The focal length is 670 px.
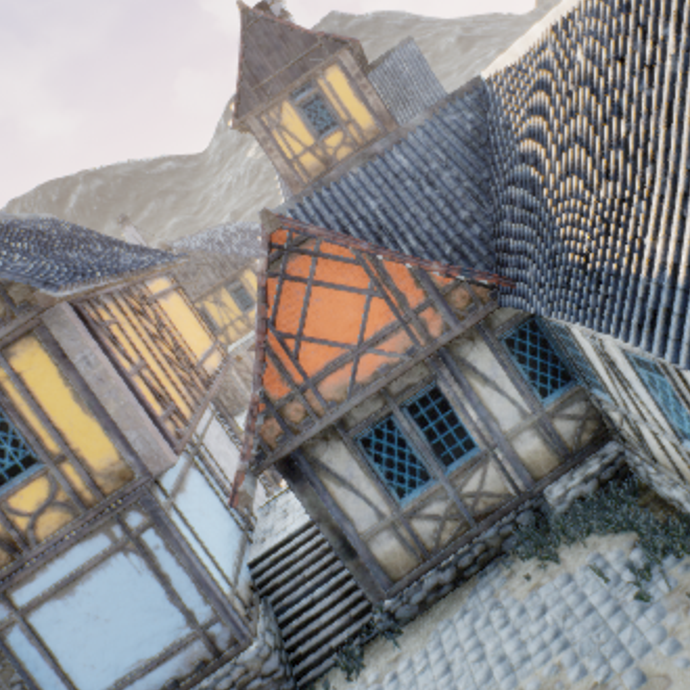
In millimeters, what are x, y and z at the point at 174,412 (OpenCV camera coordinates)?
(-2892, 1050, 12047)

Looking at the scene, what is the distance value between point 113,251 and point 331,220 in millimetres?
6826

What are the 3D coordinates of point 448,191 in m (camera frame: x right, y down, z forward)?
(1.77, -2.64, 10.94)

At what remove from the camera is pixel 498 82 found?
10579mm

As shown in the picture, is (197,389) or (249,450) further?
(197,389)

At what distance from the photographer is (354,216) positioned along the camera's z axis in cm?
1138

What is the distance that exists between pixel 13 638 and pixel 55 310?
492cm

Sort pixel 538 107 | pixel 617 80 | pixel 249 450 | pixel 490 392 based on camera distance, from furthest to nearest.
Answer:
pixel 490 392, pixel 249 450, pixel 538 107, pixel 617 80

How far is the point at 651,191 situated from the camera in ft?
18.5

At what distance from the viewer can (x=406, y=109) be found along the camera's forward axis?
24.8 metres

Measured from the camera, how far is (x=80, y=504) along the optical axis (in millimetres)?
10835

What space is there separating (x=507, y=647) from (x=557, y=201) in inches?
226

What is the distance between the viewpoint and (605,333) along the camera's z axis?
6.24 meters

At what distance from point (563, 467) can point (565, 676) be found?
130 inches

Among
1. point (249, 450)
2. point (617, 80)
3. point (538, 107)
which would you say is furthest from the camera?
point (249, 450)

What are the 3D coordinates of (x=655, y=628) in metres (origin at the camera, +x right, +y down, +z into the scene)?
(3.51, 3.09, 7.96)

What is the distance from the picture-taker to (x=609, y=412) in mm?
10091

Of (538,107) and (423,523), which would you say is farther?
(423,523)

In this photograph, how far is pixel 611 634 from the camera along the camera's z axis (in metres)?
8.30

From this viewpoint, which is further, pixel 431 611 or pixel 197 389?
pixel 197 389

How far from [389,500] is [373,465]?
60 cm

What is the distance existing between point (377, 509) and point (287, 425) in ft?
6.81

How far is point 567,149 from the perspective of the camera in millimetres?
7531
